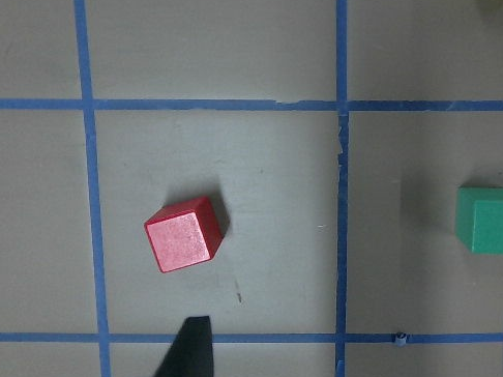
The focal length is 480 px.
would the red block be more than 45 millimeters across
(A) No (B) Yes

B

